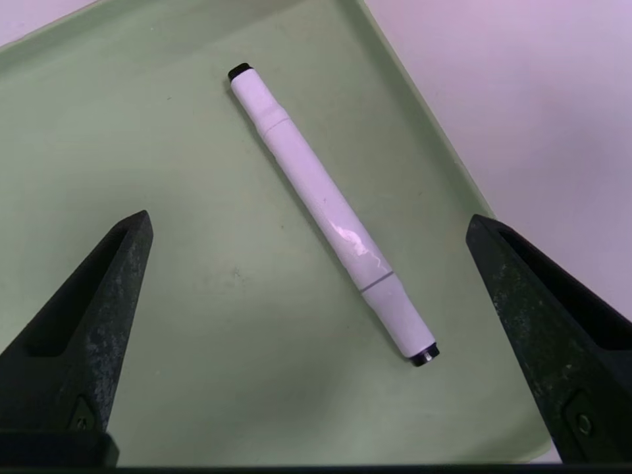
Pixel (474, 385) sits 18.0 cm from the camera.
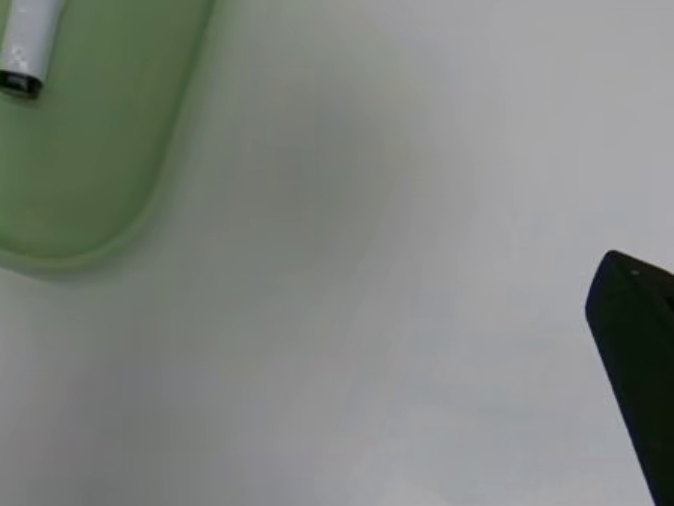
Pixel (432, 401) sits 28.8 cm from the camera.
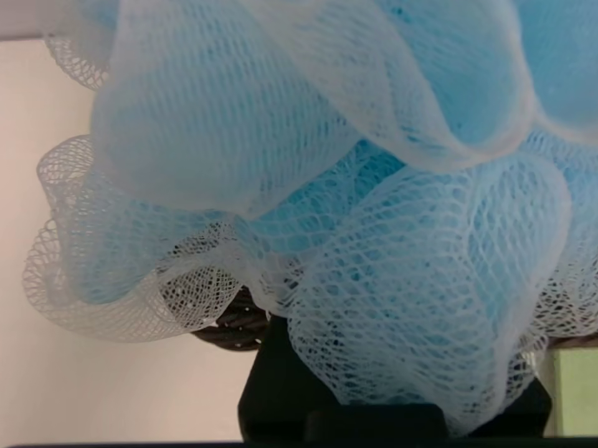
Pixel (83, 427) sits 29.5 cm from the camera.
